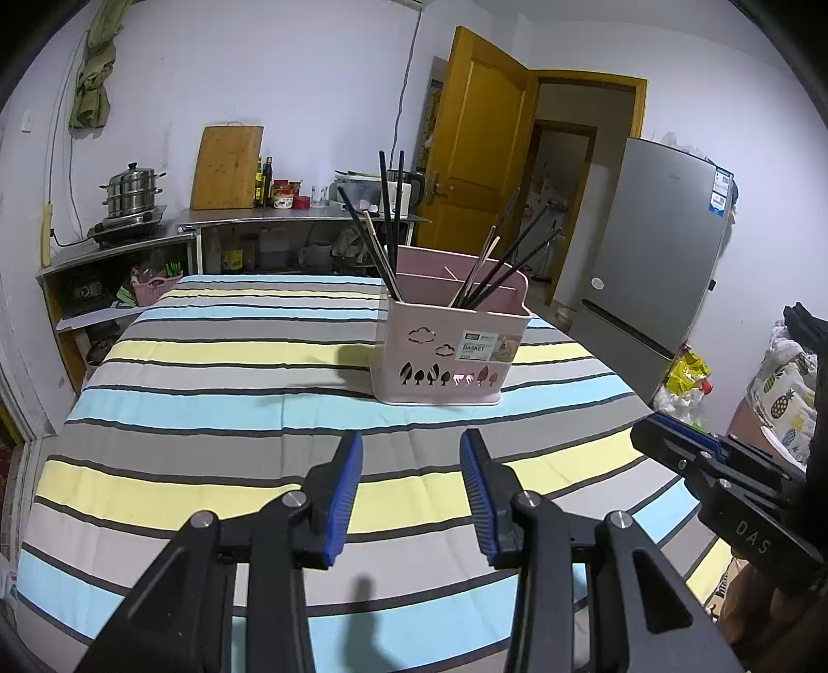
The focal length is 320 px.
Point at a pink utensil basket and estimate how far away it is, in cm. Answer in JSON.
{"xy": [435, 353], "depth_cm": 30.3}
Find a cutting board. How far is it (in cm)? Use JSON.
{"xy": [228, 152], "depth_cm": 110.7}
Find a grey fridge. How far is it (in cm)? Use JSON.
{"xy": [648, 281], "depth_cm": 93.7}
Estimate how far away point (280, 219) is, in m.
1.09
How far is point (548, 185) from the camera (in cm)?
336.7
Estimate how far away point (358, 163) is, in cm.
156.5
